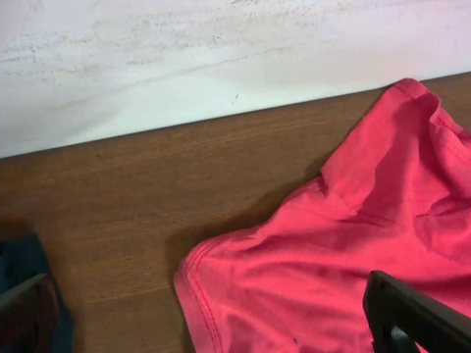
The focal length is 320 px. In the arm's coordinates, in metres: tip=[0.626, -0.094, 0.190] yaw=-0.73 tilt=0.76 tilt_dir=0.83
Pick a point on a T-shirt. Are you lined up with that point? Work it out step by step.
T-shirt: pixel (409, 211)
Going straight down, the gripper lands at: (209, 280)
Error right in the picture ≈ 0.179 m
Error up in the picture ≈ 0.059 m
Picture right, in the arm's axes = (cos(yaw), sin(yaw)) = (cos(-0.73), sin(-0.73)) = (0.745, -0.667)
Picture up, in the arm's axes = (-sin(yaw), cos(yaw)) = (0.667, 0.745)
Move = error right × picture right + error up × picture up = 0.179 × (0.745, -0.667) + 0.059 × (0.667, 0.745) = (0.173, -0.075) m
Target = tip + move = (0.626, -0.094) + (0.173, -0.075) = (0.799, -0.169) m
Length of the move = √(0.173² + (-0.075)²) = 0.189 m
Lined up (within 0.02 m)? 0.189 ≥ 0.02, so no
